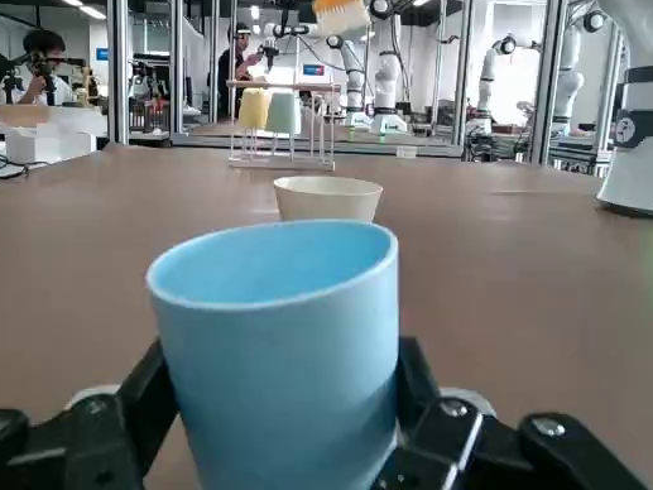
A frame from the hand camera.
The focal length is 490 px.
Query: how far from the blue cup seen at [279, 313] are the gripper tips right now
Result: 6.0cm from the fingertips.
